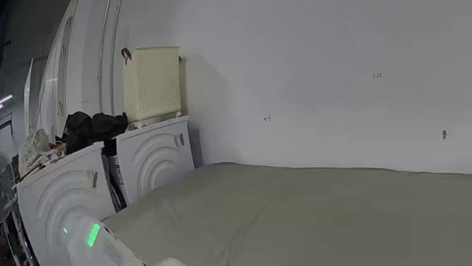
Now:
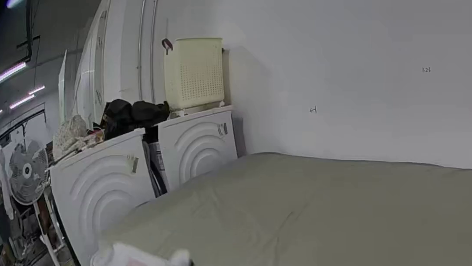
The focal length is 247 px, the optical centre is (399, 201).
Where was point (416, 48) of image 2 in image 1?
[368, 54]
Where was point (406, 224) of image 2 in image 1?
[354, 230]
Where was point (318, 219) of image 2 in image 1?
[269, 229]
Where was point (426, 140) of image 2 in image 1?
[379, 145]
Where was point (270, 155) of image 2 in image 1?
[226, 165]
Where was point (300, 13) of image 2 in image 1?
[256, 20]
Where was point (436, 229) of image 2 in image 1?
[384, 233]
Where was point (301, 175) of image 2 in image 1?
[255, 184]
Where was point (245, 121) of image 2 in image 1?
[202, 131]
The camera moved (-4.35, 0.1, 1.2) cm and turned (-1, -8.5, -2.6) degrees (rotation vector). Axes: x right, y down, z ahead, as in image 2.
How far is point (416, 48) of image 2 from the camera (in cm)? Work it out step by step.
Same point in image 1: (368, 54)
Lens distortion: too large to triangulate
Depth ≈ 104.8 cm
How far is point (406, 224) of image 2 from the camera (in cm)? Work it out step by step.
Same point in image 1: (354, 230)
Lens distortion: small
Without the rotation = (354, 230) rotated by (1, 8.5, 2.6) degrees = (390, 224)
Shift in x = 390 − 406 = -16 px
Pixels from centre = 390 − 399 = -9 px
Depth = (focal length × move right − pixels from centre × move ahead) ÷ shift = (247 × (-4.35) − (-9) × 1.2) ÷ (-16) = (-1074.45 − (-10.8)) ÷ (-16) = -1063.65 ÷ (-16) = 66.5 cm
